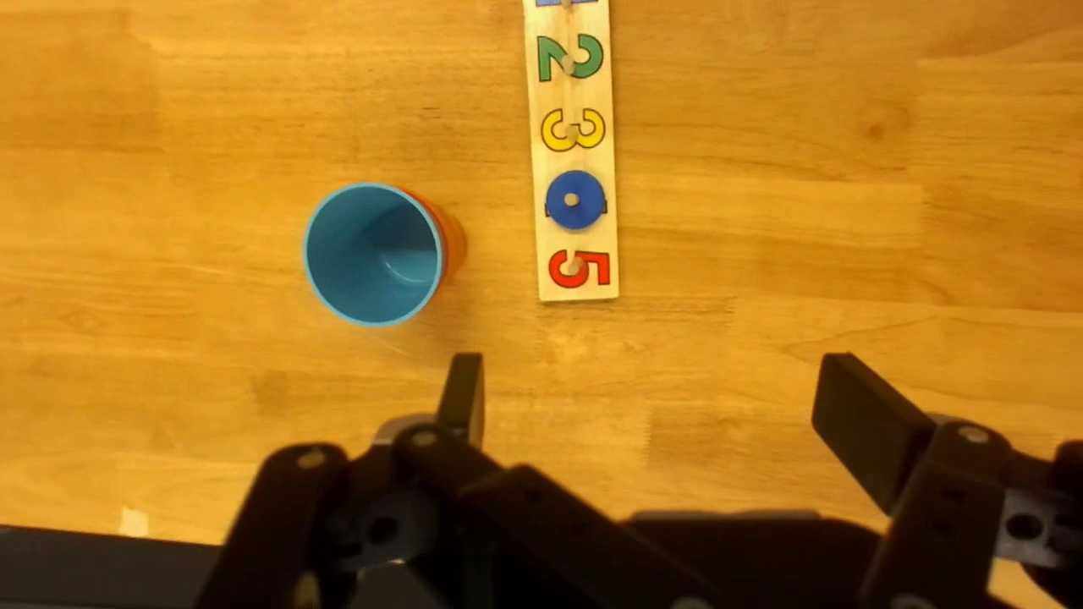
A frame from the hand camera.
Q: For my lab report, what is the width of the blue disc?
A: About 0.038 metres across.
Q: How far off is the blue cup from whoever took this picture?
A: The blue cup sits about 0.416 metres away.
